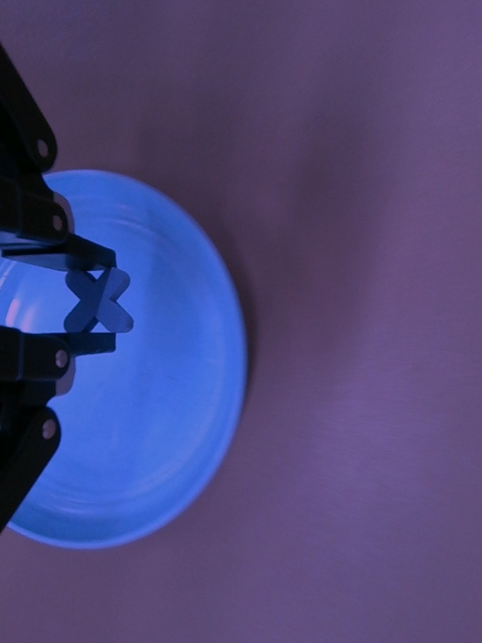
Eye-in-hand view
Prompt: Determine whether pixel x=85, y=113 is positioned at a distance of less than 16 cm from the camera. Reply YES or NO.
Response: NO.

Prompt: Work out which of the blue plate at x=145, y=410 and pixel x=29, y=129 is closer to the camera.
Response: Pixel x=29, y=129.

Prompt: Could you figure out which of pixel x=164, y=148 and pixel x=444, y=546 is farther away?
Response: Pixel x=164, y=148.

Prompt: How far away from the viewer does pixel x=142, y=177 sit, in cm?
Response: About 23.2 cm.

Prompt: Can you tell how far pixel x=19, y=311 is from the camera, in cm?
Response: About 24.3 cm.

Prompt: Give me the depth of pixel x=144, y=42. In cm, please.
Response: About 23.5 cm.

